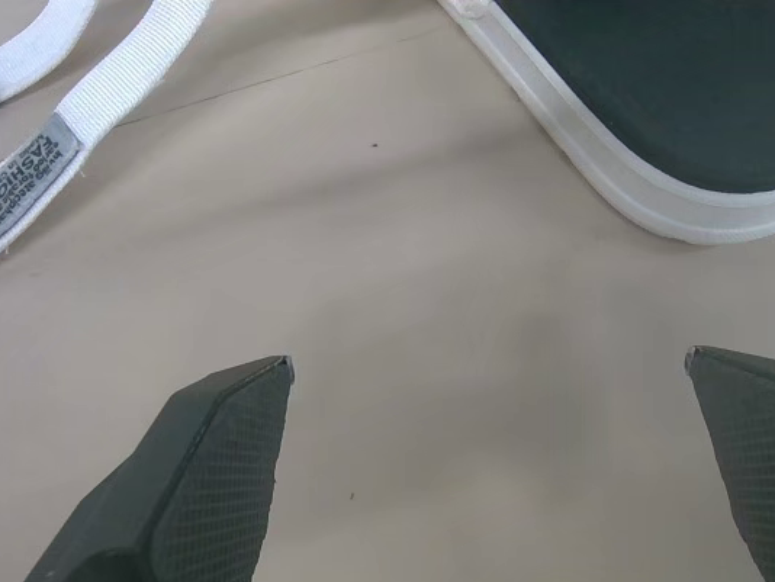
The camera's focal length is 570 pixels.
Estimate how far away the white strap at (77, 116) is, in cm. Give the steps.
True size ≈ 1.5 cm
Edges: (62, 102), (101, 139)
Apparent size = √((101 − 62)² + (139 − 102)²) = 54 px
Distance = focal length × true size ÷ apparent size = 570 × 1.5 ÷ 54 = 15.8 cm
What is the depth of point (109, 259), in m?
0.162
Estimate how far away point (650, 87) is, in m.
0.147
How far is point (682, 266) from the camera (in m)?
0.153
